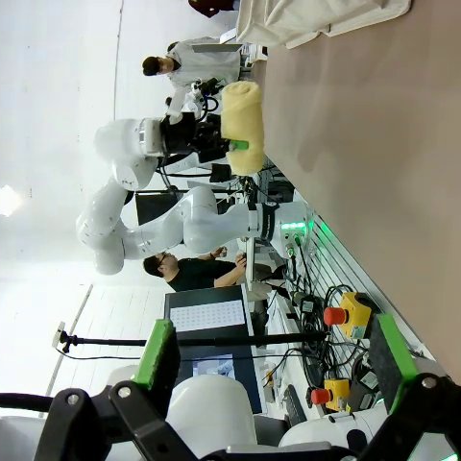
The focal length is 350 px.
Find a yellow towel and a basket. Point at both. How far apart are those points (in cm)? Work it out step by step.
Yellow towel: at (242, 120), depth ≈ 66.8 cm
Basket: at (321, 19), depth ≈ 40.5 cm
Gap in the image plane ≈ 14.3 cm
Depth gap = 66.8 − 40.5 = 26.3 cm
Straight-line distance = √(gap in the image plane² + depth gap²) = √(14.3² + 26.3²) = 29.9 cm
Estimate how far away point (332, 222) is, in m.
0.557
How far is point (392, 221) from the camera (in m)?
0.378
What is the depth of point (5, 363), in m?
3.006
